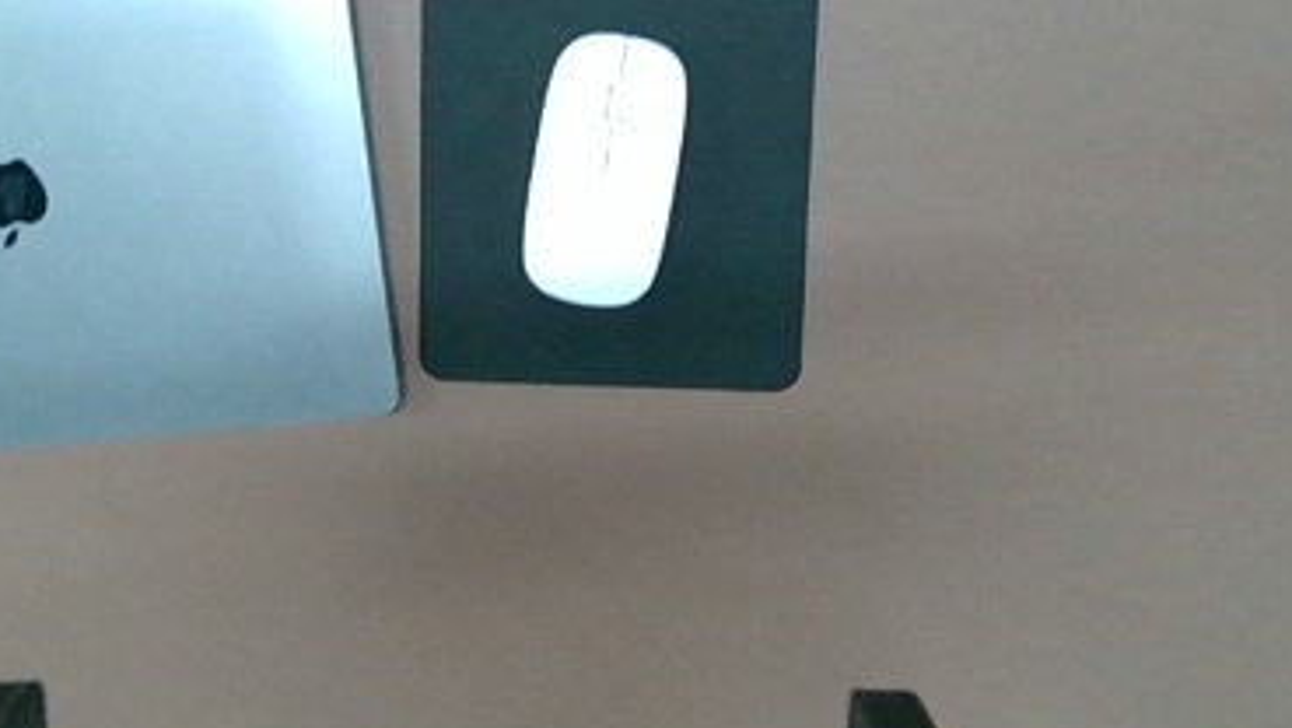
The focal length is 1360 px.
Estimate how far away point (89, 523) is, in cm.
60.8
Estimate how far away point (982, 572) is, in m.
0.59
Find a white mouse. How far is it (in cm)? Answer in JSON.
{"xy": [610, 166], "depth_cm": 56.6}
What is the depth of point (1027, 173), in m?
0.56
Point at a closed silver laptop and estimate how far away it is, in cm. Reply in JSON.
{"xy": [19, 197], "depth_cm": 57.2}
